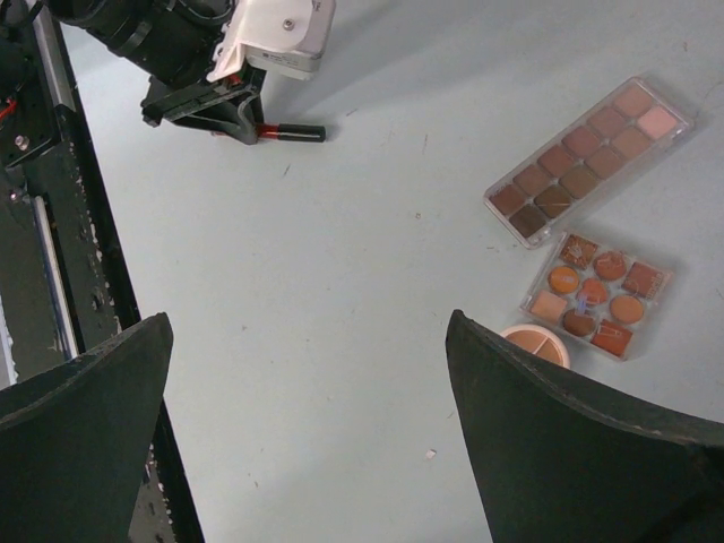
<question>Where would you grab the round compact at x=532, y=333, its right or left side, to pull it in toward the middle of the image? Answer in JSON.</question>
<answer>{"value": "left"}</answer>
<question>Which side, left or right, should the arm veer to deliberately nudge the palette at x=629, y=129? Answer in JSON.</question>
<answer>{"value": "right"}</answer>
<question>If a scanner read this picture from top to bottom, which of the round compact or the palette would get scanned last? Answer in JSON.</question>
<answer>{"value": "the round compact"}</answer>
<question>If the photo were rotated a quarter turn clockwise, would the palette end up nearer the bottom or top? Answer in JSON.</question>
<answer>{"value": "bottom"}</answer>
